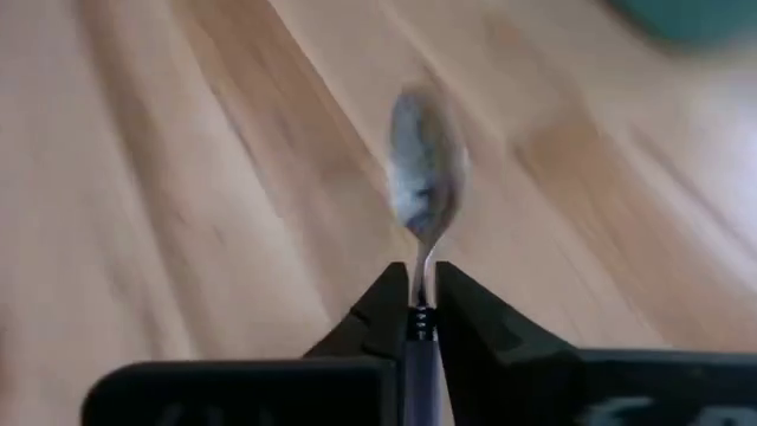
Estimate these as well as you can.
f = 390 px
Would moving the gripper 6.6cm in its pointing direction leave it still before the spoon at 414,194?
No
